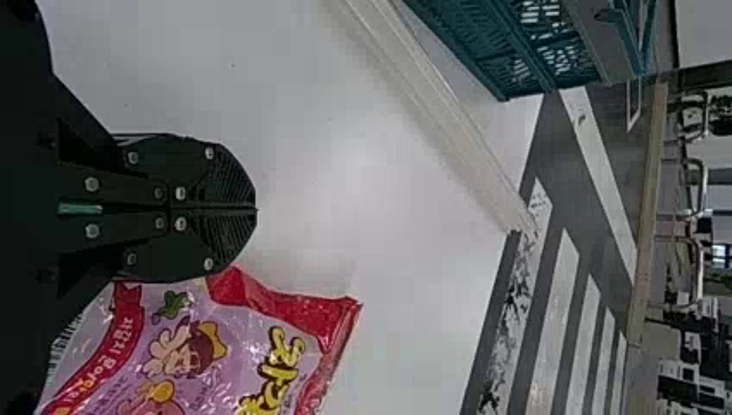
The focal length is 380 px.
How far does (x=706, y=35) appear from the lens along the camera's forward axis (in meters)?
8.204

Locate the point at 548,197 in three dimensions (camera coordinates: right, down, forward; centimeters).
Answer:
(131.3, -5.9, 278.5)

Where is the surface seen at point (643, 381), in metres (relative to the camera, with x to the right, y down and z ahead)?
(4.043, 2.616, 5.541)

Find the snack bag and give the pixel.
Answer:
(294, 344)

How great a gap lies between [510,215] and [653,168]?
7003 millimetres

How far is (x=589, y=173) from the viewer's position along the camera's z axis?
3.619 metres

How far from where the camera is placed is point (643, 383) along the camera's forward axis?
5541mm

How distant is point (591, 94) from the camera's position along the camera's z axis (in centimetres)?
361.8

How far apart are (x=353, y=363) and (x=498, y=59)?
35.5 cm

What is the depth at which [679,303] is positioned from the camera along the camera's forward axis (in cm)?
681.3

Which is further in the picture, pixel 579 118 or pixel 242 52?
pixel 579 118

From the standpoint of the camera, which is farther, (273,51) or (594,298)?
(594,298)

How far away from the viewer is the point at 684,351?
6.793 m

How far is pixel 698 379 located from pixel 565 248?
20.951 ft

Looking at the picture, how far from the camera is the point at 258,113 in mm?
249

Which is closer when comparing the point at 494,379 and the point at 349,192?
the point at 349,192

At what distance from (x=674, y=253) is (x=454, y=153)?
9.874m

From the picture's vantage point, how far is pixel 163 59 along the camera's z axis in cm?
20.8
